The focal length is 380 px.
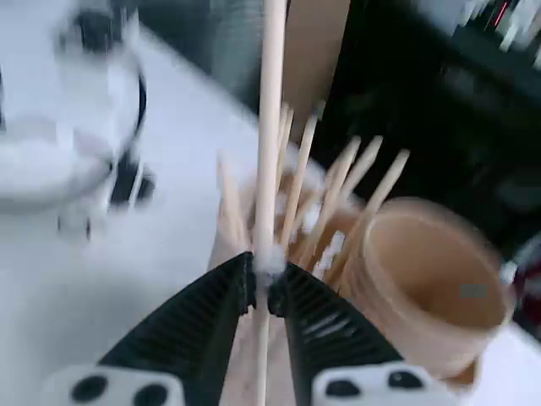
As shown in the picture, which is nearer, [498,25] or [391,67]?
[391,67]

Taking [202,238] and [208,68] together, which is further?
[208,68]

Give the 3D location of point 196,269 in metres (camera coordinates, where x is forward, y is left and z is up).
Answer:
(0.352, 0.076, -0.061)

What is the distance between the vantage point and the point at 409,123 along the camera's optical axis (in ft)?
1.97

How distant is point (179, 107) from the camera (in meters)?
0.51

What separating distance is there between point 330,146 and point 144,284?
525 millimetres

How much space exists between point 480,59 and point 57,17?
1.920 feet

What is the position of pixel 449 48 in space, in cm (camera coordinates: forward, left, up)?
(47.1, -21.0, 19.0)

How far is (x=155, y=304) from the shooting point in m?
0.32

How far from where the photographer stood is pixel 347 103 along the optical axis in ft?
2.29

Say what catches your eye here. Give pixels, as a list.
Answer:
- cups (423, 279)

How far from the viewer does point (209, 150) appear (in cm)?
47.3

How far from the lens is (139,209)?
37.7 cm

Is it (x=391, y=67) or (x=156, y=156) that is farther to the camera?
(x=391, y=67)

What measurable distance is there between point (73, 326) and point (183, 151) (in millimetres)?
234

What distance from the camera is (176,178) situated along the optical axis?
423 millimetres

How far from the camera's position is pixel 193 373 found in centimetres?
8.1
